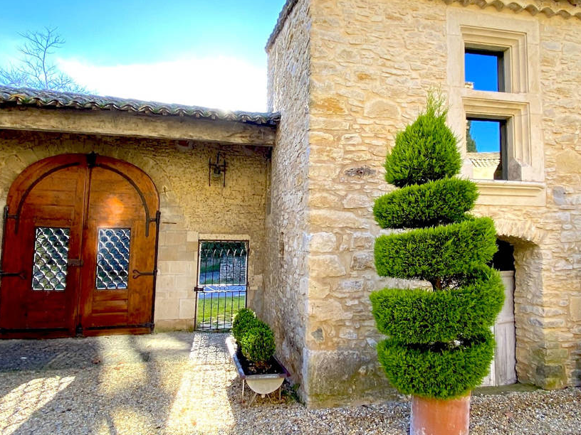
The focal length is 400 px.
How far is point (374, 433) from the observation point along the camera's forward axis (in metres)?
3.56

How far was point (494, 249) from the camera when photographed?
310 centimetres

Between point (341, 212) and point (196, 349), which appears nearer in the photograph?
point (341, 212)

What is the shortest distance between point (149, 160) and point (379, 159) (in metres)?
4.42

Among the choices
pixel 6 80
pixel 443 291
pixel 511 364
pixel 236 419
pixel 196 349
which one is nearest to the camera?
pixel 443 291

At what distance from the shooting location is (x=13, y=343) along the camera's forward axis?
21.1 feet

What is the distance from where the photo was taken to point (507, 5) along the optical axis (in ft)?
14.9

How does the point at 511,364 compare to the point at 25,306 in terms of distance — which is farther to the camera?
the point at 25,306

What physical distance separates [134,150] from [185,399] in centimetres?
441

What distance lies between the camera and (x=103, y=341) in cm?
658

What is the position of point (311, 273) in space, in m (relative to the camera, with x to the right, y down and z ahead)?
(0.22, 0.57, 4.11)

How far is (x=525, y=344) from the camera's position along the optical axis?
472 cm

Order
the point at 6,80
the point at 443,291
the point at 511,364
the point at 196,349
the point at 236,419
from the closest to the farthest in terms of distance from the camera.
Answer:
the point at 443,291
the point at 236,419
the point at 511,364
the point at 196,349
the point at 6,80

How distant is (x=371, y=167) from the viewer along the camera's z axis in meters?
4.31

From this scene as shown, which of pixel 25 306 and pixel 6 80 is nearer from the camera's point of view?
pixel 25 306

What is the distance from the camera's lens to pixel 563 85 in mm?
4684

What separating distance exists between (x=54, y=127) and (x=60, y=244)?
222cm

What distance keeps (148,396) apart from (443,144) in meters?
3.90

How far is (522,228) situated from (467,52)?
2.31 metres

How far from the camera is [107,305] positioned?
6.94 meters

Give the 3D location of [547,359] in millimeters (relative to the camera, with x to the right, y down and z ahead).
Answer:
(2978, 1641, 4445)

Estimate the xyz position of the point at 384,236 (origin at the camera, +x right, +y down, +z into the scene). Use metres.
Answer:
(0.82, 0.16, 3.45)

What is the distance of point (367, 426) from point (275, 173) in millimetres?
3854
